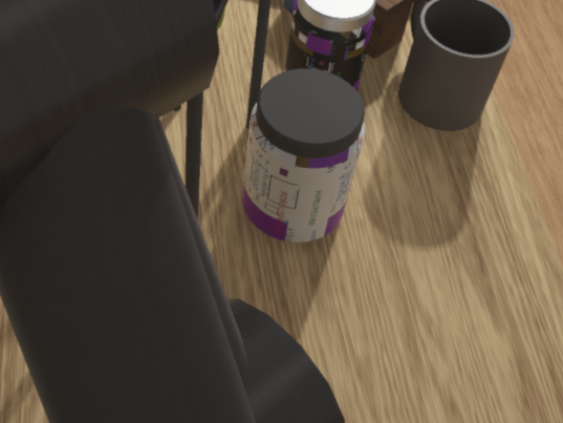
From the camera, how far is the mug at column 446, row 73?
70.8 cm

Is the jar at column 302, row 154 more than 80 cm from where the picture was taken? (Y/N)
N

Estimate the camera's range to the spot at column 276, row 109.
59.2 cm

Which one's further back, the spot at column 359, row 120 or the spot at column 551, row 0?
the spot at column 551, row 0

Which of the spot at column 213, row 275 and the spot at column 375, row 220 is at the front, depth-wise?
the spot at column 213, row 275

Compute the depth of the spot at column 323, row 230 in camera coordinates.
65.8 cm

Guess how far the spot at column 436, row 83 is from the lens.
71.9 cm

How far would I have to move to get from the jar at column 302, row 154 to the mug at column 446, row 73 in a straight line?
18.8 cm

